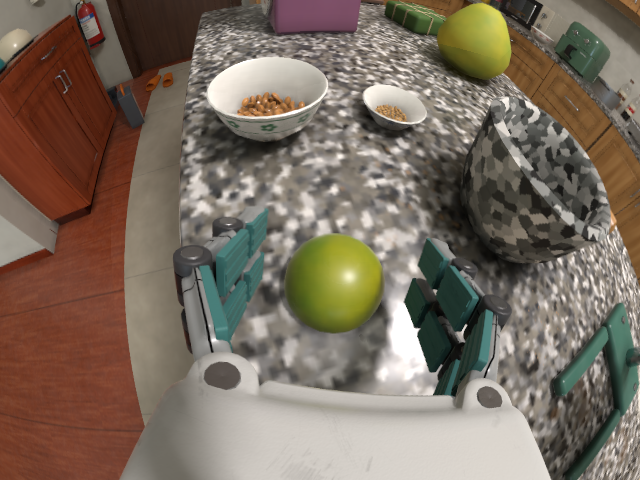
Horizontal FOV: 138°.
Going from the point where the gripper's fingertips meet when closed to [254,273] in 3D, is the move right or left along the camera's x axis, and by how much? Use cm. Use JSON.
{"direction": "left", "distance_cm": 4.8}

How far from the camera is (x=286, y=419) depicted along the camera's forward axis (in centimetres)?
3.9

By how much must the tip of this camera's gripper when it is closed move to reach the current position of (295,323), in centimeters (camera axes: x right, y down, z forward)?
(-3.0, 4.3, 3.3)

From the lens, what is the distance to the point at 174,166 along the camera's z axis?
1.258m

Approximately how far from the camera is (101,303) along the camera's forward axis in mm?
911

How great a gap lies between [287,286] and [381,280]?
0.210 ft

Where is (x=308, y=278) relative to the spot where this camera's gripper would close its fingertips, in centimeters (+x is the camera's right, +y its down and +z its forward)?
(-2.0, 0.8, 1.6)

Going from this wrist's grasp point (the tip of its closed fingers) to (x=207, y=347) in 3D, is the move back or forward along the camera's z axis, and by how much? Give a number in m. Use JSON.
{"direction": "back", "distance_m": 0.089}

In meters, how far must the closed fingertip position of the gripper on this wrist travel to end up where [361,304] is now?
0.031

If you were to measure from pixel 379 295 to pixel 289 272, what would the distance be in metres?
0.063

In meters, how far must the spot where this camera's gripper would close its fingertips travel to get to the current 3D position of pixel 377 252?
0.070

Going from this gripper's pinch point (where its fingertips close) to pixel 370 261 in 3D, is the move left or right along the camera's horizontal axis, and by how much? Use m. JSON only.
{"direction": "right", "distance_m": 0.021}

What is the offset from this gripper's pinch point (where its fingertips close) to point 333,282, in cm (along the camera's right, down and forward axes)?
(-0.4, 0.9, 1.1)

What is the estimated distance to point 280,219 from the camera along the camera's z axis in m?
0.214

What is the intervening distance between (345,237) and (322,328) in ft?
0.208

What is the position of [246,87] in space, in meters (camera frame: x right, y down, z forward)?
(-0.080, -0.166, 0.249)

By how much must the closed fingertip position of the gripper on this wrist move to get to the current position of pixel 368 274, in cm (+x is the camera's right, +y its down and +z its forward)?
(1.8, 0.6, 1.9)

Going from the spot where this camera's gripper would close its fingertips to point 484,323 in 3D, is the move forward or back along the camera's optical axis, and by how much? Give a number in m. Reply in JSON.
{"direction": "back", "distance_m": 0.070}

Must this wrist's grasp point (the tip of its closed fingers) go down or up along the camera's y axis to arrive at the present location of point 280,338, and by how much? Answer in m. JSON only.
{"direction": "down", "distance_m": 0.052}

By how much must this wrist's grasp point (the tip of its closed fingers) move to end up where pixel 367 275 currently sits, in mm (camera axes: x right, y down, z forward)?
(18, 6, 18)
